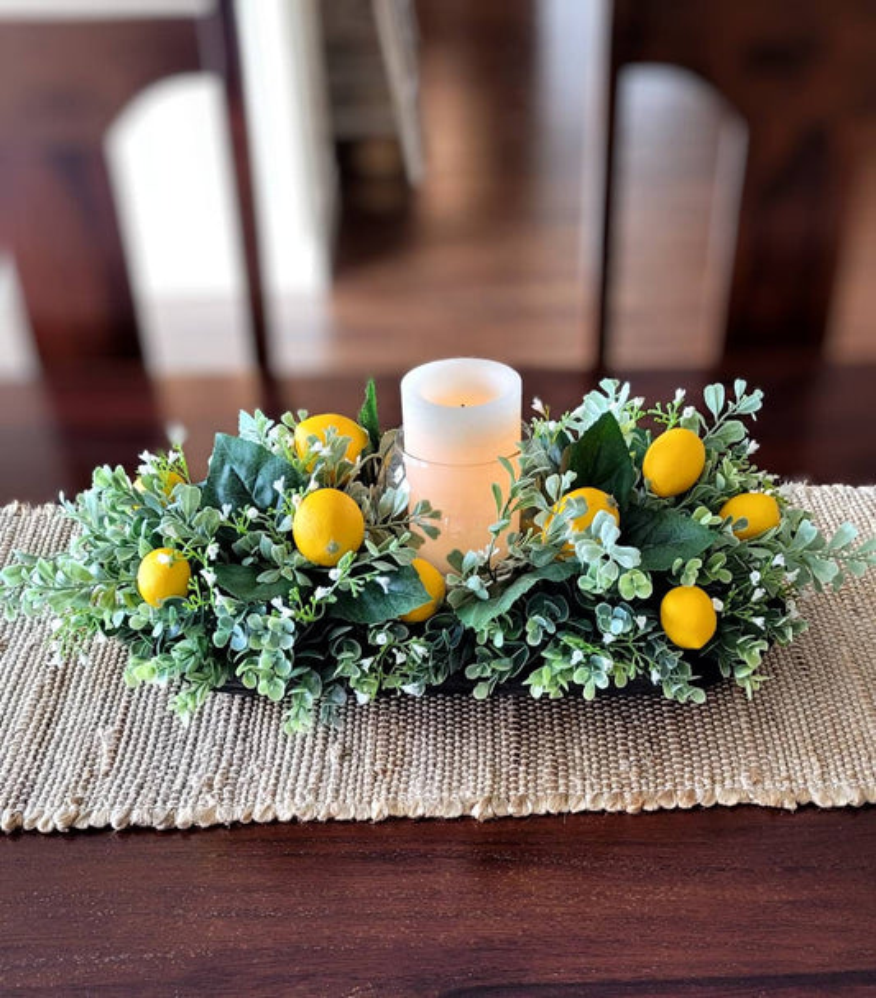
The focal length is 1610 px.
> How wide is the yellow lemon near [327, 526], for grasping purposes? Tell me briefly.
Best guess: 4.4 centimetres.
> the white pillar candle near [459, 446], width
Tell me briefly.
Approximately 7.2 centimetres.
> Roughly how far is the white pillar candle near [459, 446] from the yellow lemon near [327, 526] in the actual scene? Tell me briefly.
Looks like 10.5 centimetres.
